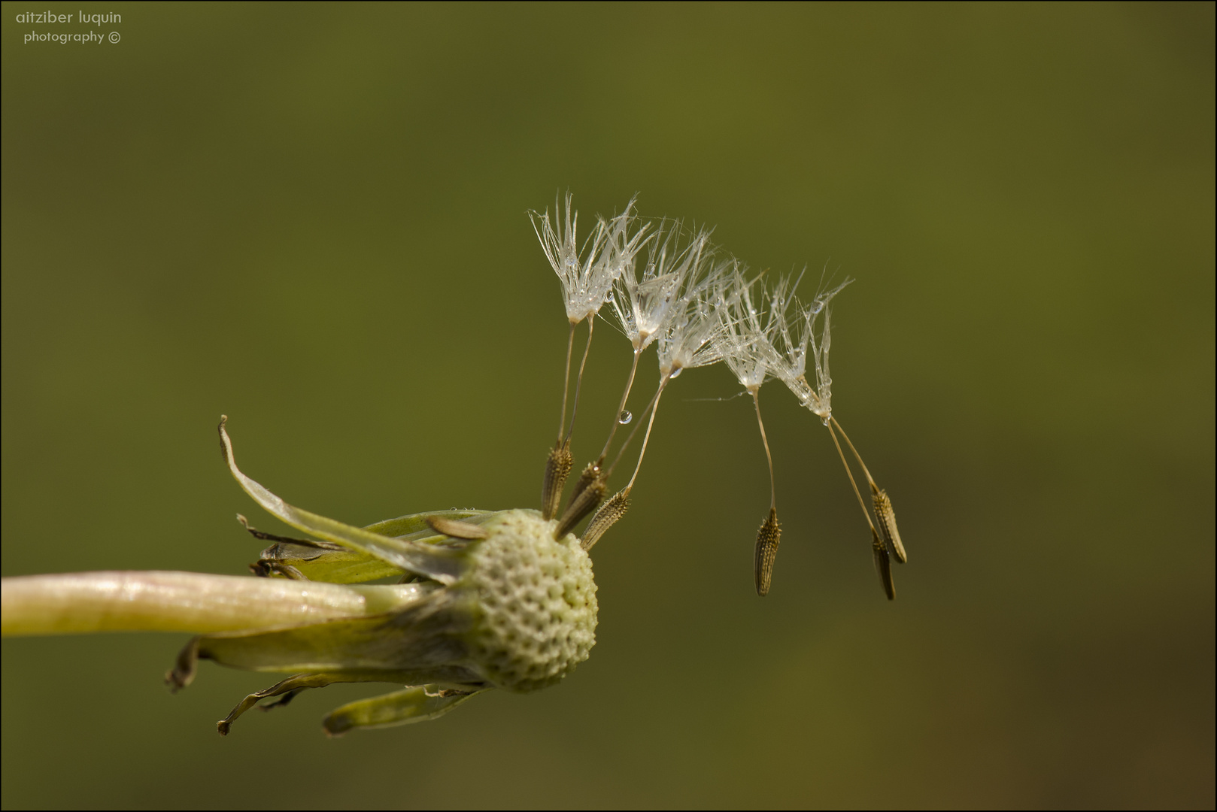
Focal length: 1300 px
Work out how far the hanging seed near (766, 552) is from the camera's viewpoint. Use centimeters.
It's about 5.6 centimeters away.

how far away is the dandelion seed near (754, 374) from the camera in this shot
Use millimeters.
Roughly 54 millimeters.

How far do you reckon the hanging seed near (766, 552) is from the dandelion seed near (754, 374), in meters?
I'd say 0.008 meters.

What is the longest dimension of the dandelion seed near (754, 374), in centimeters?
I'd put the dandelion seed near (754, 374) at 1.4 centimeters.

